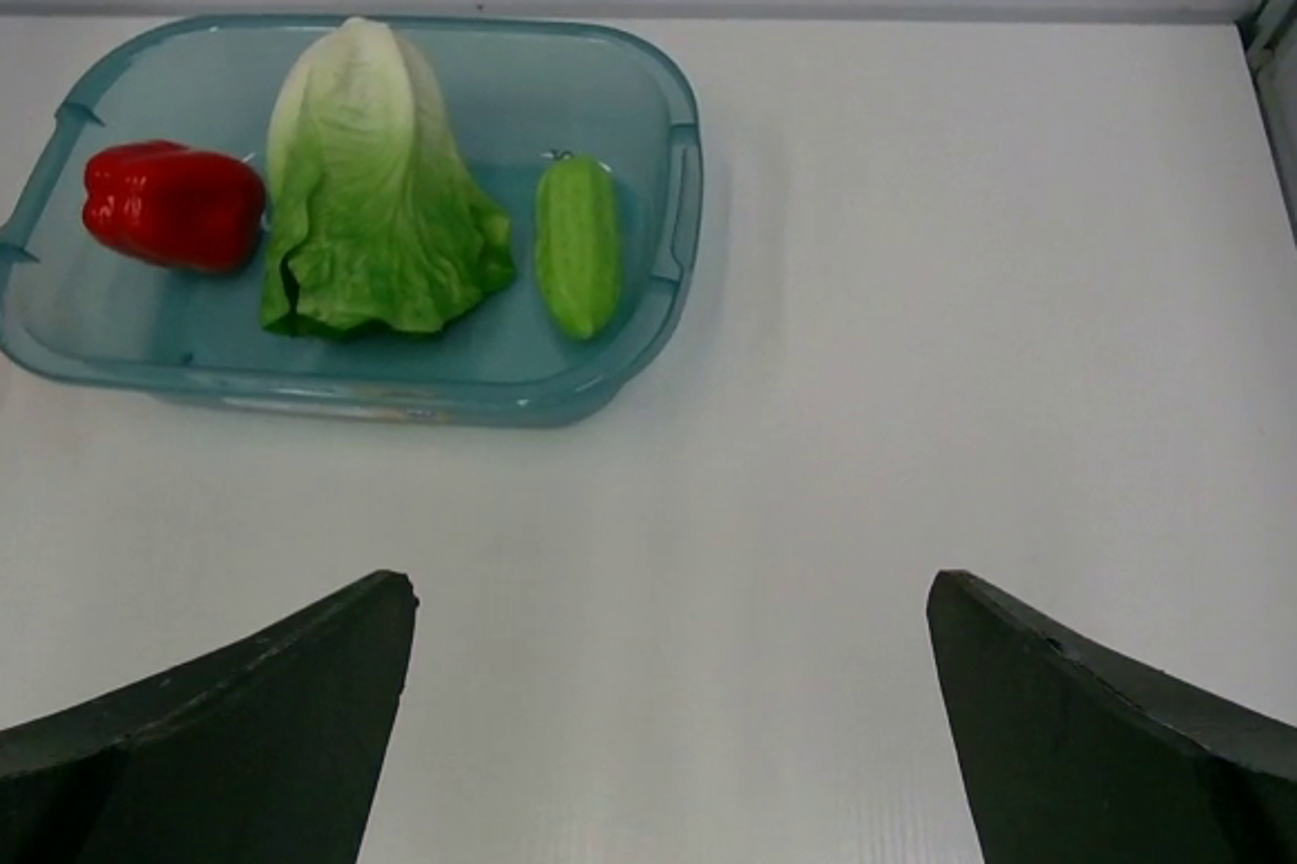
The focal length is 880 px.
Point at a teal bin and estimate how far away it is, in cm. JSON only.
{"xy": [679, 148], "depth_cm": 46.6}
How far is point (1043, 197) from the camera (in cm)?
54.3
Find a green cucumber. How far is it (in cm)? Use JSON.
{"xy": [574, 248], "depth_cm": 48.0}
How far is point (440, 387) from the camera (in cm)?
41.2
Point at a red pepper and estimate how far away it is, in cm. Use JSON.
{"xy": [173, 204], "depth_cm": 47.4}
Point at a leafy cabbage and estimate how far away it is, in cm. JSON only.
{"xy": [378, 170], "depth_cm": 45.0}
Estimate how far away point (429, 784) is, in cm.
41.5
